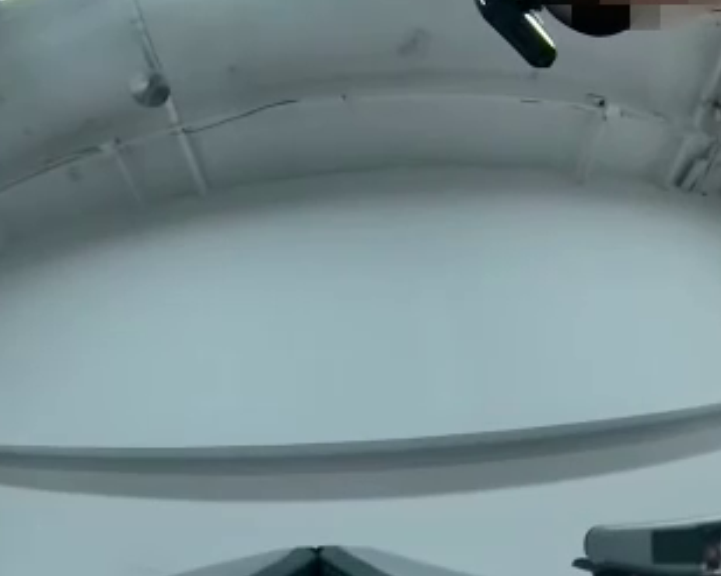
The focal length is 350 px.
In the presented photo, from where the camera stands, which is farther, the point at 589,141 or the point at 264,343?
the point at 589,141

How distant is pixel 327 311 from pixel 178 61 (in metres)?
1.597

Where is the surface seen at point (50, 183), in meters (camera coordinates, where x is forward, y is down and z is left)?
(1.772, -0.791, 1.937)

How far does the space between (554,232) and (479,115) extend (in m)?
0.746

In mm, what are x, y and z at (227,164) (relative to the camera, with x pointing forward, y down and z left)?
(1940, -738, 739)

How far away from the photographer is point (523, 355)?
1189 mm

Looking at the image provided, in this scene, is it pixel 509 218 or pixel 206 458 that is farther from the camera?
pixel 509 218

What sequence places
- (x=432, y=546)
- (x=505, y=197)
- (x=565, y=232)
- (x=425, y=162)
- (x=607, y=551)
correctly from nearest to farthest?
(x=607, y=551)
(x=432, y=546)
(x=565, y=232)
(x=505, y=197)
(x=425, y=162)

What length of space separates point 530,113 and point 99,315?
8.096 ft

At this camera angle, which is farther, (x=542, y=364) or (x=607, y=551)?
(x=542, y=364)

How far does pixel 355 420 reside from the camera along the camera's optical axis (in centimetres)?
102.8

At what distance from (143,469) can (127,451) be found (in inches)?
4.86

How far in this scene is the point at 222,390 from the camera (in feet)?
3.623

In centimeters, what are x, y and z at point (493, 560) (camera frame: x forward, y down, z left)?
(85.6, 80.3, -44.3)

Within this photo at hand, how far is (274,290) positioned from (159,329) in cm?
51.2

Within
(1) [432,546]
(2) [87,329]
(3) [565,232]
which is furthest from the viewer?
(3) [565,232]

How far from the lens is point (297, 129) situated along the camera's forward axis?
73.28 inches

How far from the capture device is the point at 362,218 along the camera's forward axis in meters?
1.750

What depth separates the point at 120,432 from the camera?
3.214 ft

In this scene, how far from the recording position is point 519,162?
6.849ft

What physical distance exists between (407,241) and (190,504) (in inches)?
54.97

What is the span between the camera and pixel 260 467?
106.3cm

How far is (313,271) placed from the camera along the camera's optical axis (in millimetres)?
1496
